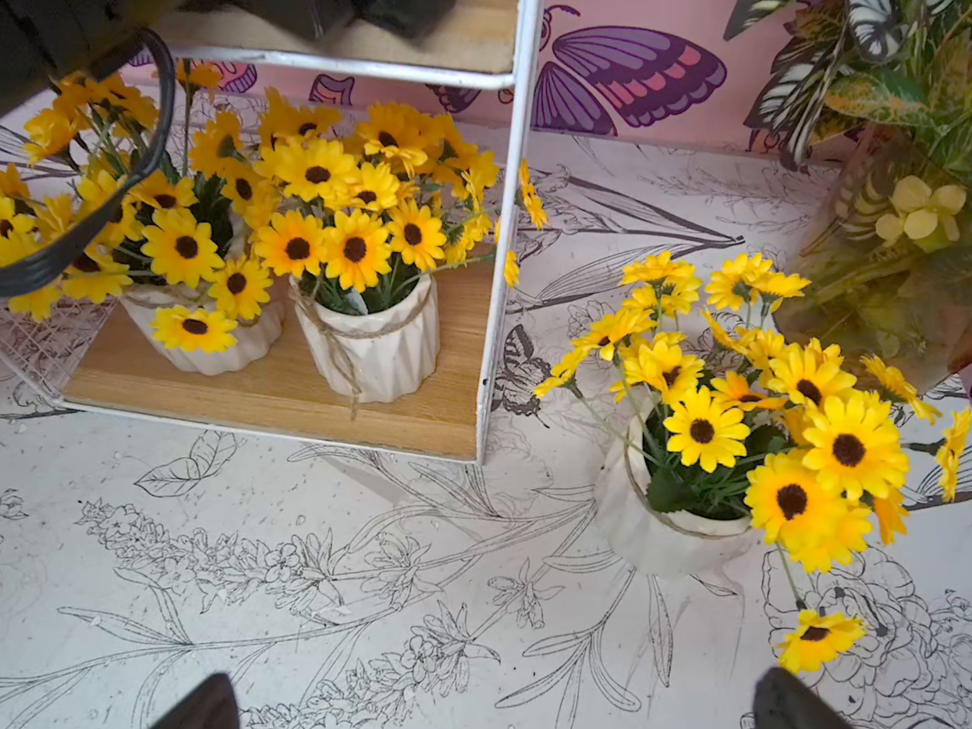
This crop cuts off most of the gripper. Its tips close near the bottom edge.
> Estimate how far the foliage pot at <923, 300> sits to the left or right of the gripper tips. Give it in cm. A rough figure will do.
It's 27 cm to the right.
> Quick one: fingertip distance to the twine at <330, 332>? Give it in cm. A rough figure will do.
25 cm in a straight line.
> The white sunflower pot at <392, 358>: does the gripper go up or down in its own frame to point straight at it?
It's down in the gripper's frame.
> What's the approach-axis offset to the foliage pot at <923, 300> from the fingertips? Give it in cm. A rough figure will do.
27 cm forward.
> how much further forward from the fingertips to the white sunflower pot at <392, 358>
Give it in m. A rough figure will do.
Approx. 0.24 m.
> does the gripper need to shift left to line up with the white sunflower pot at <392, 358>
Yes
